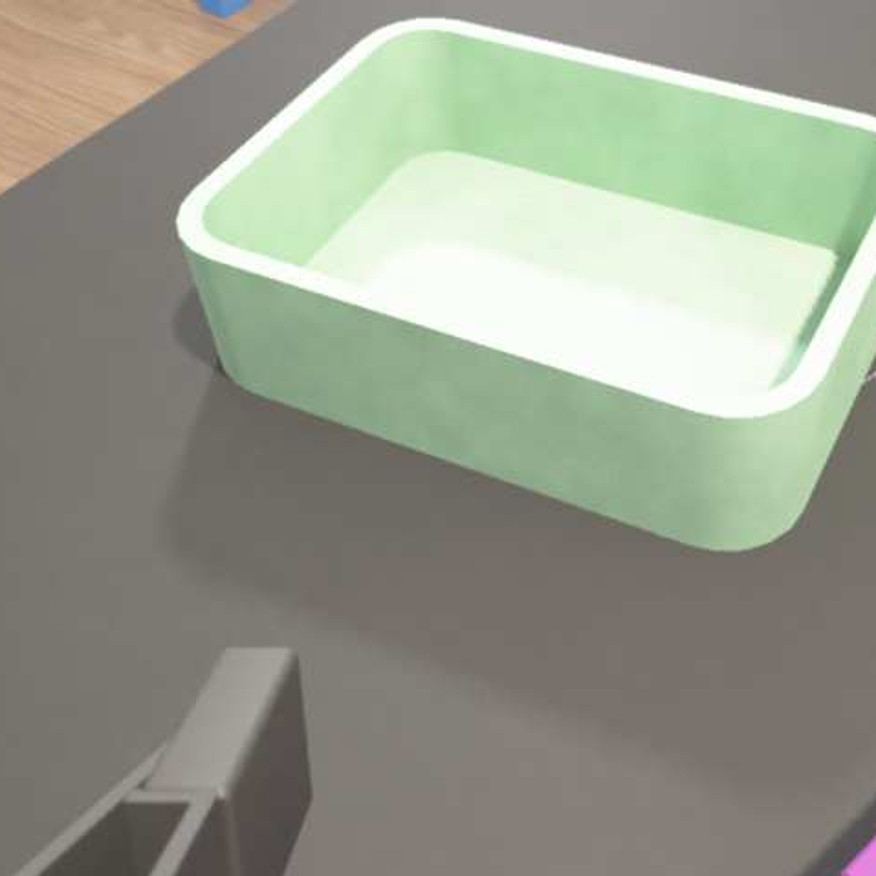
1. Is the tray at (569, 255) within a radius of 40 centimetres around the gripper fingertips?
Yep
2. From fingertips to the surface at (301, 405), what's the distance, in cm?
24.9 centimetres
